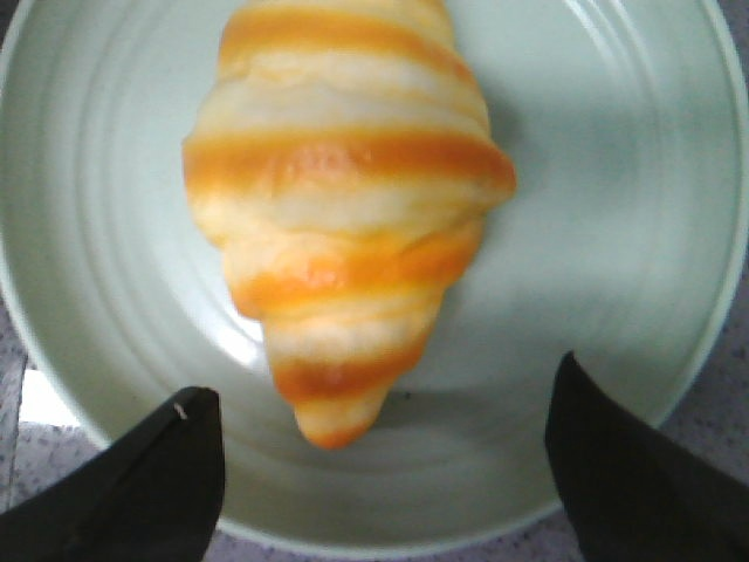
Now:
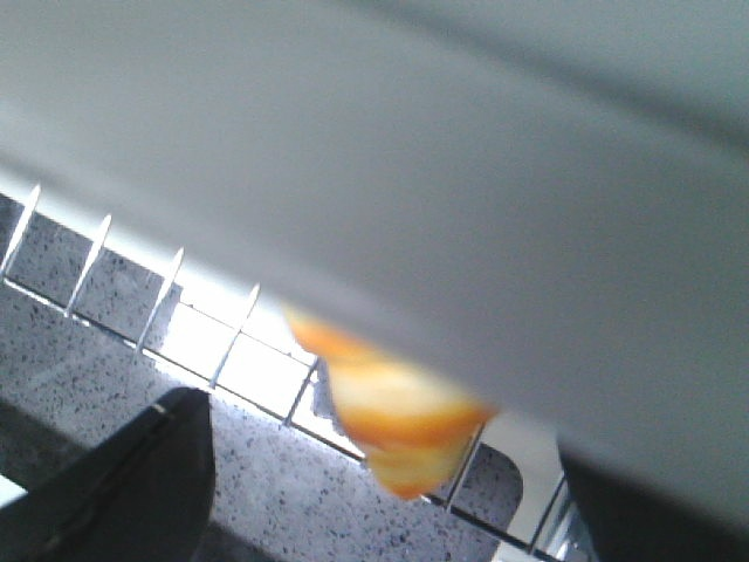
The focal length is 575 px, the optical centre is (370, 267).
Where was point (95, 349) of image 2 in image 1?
out of view
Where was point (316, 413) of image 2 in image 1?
out of view
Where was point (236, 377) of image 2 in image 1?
out of view
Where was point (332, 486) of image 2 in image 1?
out of view
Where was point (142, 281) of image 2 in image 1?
out of view
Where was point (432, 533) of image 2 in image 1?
out of view
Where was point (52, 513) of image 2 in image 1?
on the gripper
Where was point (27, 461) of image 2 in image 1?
out of view
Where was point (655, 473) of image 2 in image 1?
on the gripper
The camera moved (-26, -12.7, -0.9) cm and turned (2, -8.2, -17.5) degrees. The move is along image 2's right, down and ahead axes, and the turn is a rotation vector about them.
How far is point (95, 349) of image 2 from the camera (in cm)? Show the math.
Match in image 1: out of view, so can't triangulate
Estimated depth: about 23.5 cm
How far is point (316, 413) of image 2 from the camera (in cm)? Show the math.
Match in image 1: out of view, so can't triangulate
Estimated depth: about 22.4 cm
